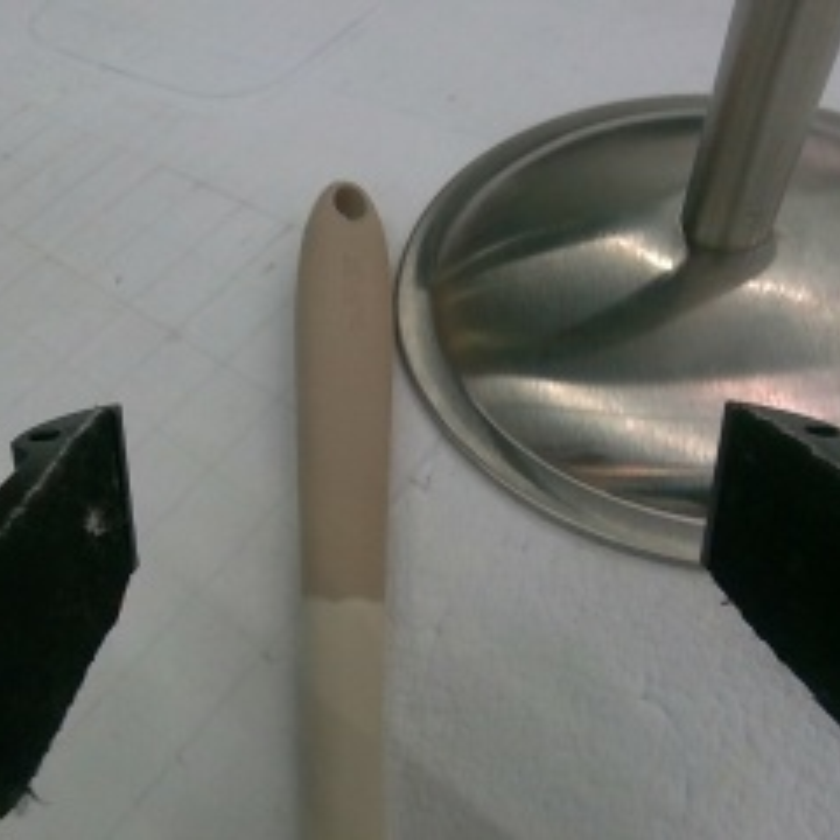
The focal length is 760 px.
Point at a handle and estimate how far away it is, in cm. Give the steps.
Position in the image: (768, 78)
Endpoints: (711, 103), (804, 134)
Size in pixels = √((804 − 711)² + (134 − 103)²) = 98 px
Physical size ≈ 1.8 cm
Depth = focal length × physical size / size in pixels = 760 × 1.8 / 98 = 14.0 cm
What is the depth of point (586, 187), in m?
0.200
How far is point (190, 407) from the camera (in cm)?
18.6
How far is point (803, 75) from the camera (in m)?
0.131
